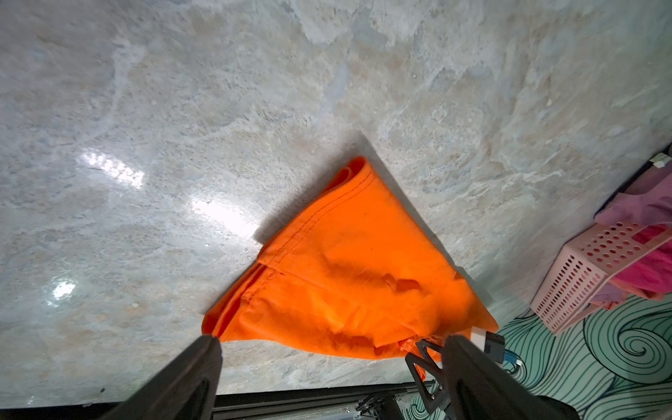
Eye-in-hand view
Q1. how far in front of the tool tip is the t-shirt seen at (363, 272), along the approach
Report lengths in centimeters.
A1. 13.7 centimeters

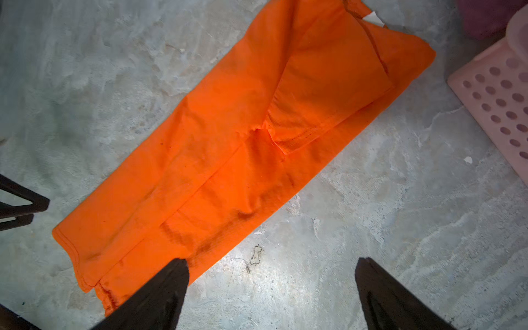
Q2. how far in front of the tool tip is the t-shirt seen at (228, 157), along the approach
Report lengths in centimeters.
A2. 17.3 centimeters

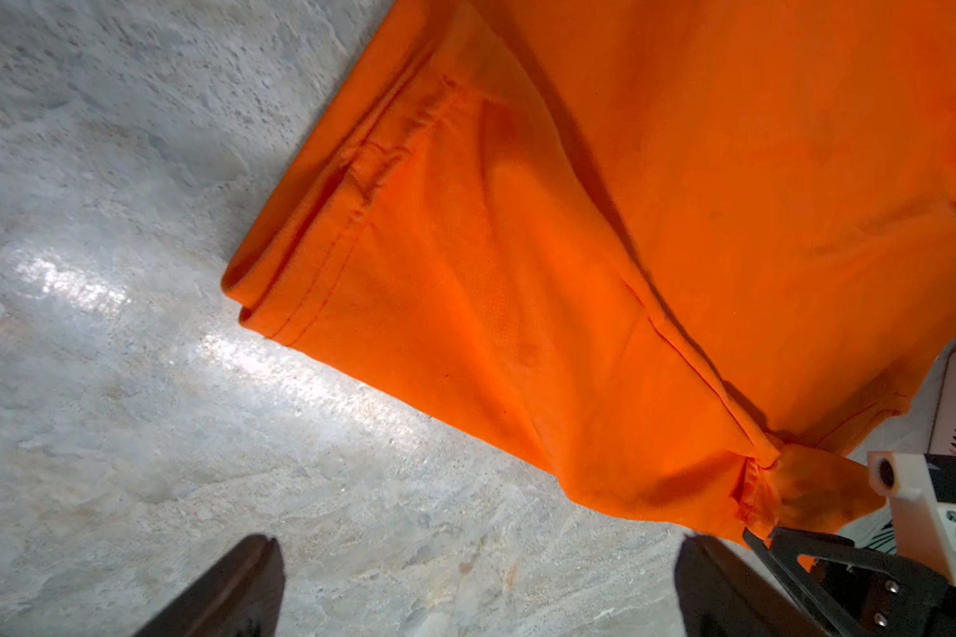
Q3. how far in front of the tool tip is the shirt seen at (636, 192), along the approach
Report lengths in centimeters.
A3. 12.7 centimeters

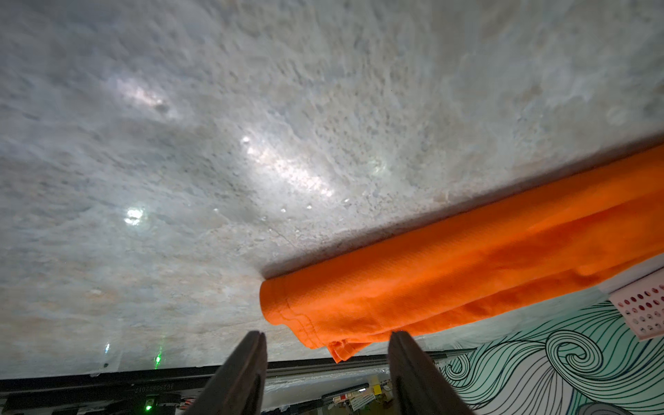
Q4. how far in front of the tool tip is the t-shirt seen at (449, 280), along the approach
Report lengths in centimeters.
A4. 5.9 centimeters

